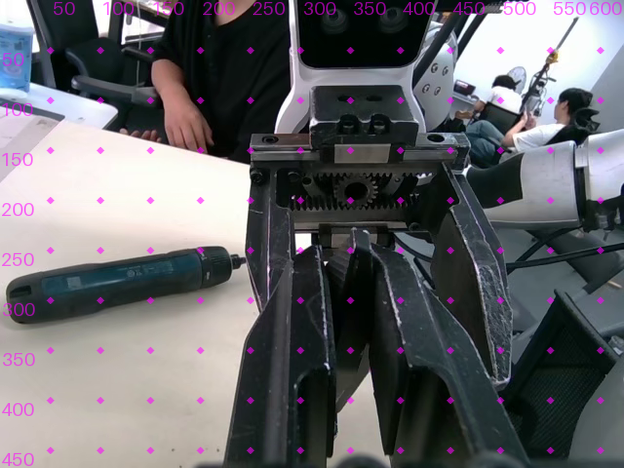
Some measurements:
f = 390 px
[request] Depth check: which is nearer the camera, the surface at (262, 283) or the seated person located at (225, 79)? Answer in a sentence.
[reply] The surface at (262, 283) is the nearer one.
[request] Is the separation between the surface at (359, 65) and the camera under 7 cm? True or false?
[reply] false
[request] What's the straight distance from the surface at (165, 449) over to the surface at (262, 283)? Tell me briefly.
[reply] 19.3 cm or so.
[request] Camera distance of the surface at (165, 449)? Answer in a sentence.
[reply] It's 23.1 cm away.
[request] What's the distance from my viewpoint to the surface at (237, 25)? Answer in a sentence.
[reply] That's 85.4 cm.
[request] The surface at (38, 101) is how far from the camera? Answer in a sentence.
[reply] It's roughly 90.2 cm from the lens.
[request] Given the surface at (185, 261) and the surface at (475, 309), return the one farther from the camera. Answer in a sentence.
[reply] The surface at (185, 261) is farther.
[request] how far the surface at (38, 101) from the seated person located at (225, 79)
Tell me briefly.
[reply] Roughly 45.5 cm.
